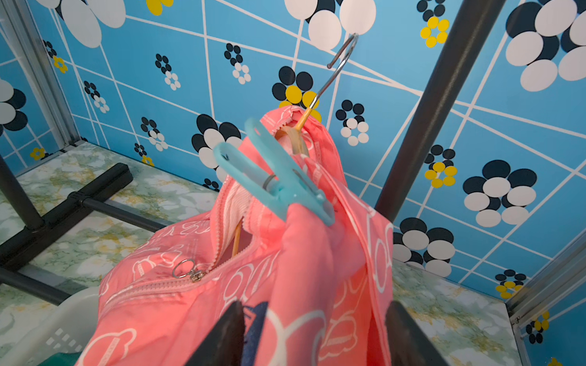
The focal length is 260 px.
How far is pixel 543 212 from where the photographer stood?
45.4cm

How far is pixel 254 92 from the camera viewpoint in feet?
1.749

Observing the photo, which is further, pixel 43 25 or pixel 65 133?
pixel 65 133

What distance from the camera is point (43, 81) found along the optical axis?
684 millimetres

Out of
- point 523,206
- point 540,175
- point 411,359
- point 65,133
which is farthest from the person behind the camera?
point 65,133

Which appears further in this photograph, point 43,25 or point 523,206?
point 43,25

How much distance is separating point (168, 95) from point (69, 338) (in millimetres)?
452

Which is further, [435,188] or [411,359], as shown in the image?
[435,188]

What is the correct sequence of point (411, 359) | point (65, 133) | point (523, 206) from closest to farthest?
1. point (411, 359)
2. point (523, 206)
3. point (65, 133)

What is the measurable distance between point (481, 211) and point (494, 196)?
0.039 m

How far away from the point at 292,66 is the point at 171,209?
409mm

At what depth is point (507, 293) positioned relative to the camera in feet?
1.918

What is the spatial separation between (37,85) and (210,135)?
44.9 cm

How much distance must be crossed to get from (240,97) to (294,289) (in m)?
0.516

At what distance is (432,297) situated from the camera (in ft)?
1.834

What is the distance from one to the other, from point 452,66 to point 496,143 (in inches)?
13.43

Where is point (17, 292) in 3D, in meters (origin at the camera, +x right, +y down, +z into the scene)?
(-0.440, 0.162, 0.463)

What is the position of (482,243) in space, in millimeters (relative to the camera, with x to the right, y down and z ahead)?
(400, 117, 537)

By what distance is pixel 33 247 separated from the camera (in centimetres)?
49.5

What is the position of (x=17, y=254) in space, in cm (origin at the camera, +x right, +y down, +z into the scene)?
(-45.7, 10.8, 47.6)

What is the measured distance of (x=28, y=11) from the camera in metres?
0.609

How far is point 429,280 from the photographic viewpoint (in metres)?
0.590

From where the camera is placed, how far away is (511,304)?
581mm
